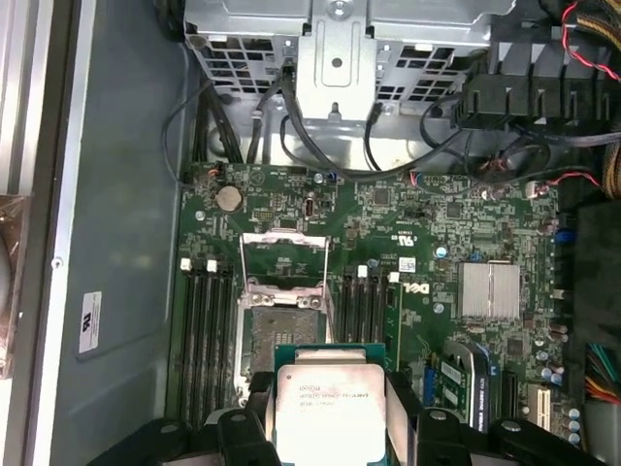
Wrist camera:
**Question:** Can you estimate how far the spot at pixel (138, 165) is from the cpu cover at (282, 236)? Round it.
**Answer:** ~0.10m

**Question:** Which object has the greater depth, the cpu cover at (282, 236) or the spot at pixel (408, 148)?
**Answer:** the spot at pixel (408, 148)

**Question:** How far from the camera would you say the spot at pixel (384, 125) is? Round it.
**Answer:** ~0.33m

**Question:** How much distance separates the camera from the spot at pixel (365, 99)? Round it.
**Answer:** ~0.23m

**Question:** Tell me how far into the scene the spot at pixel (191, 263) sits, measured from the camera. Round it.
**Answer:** ~0.30m

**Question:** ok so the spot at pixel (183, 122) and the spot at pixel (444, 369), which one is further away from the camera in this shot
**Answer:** the spot at pixel (183, 122)

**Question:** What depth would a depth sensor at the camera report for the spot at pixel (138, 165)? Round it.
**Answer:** ~0.24m

